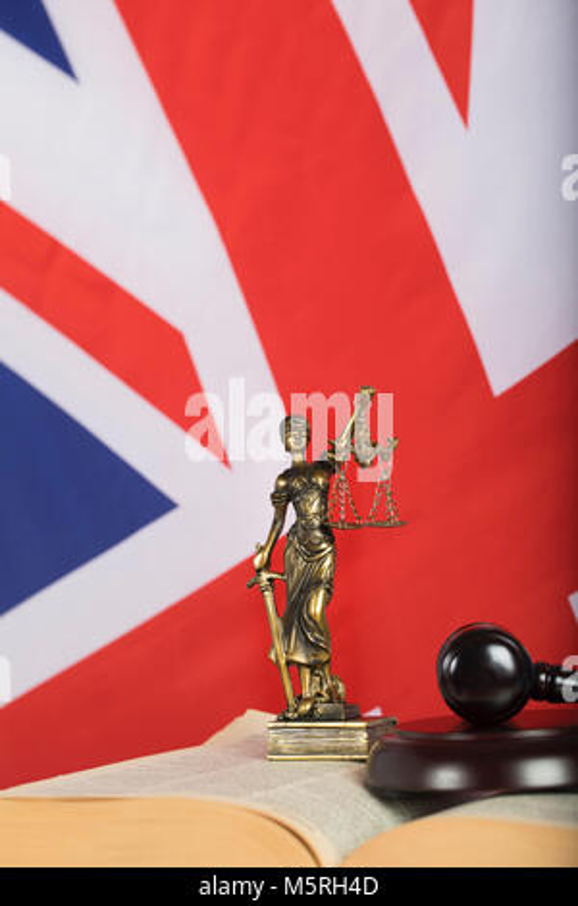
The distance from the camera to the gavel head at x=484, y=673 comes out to 588 mm.
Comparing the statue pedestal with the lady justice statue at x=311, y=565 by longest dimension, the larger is the lady justice statue.
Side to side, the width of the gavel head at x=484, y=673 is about 36 mm.
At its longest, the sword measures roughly 65 mm.
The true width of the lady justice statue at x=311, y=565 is 65 mm.
